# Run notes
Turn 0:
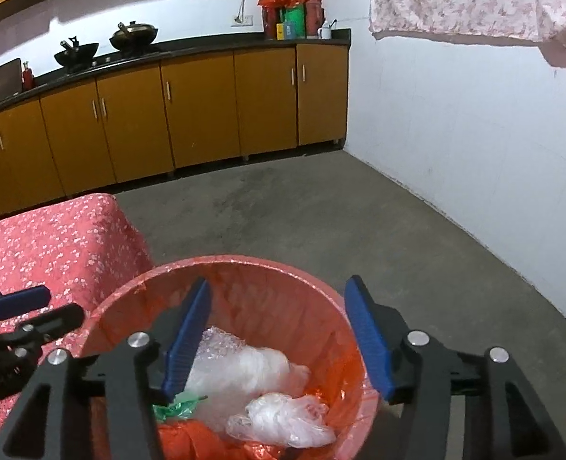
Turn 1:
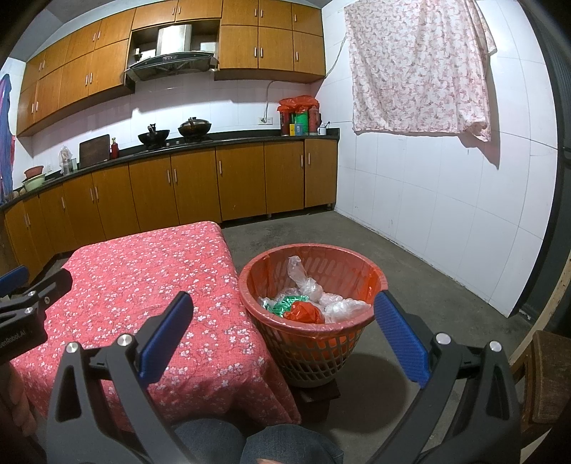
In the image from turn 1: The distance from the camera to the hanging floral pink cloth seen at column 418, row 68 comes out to 0.883 meters.
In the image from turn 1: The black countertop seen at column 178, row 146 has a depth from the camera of 1.480 meters.
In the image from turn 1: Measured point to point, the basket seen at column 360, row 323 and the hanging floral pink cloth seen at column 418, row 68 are 1.490 meters apart.
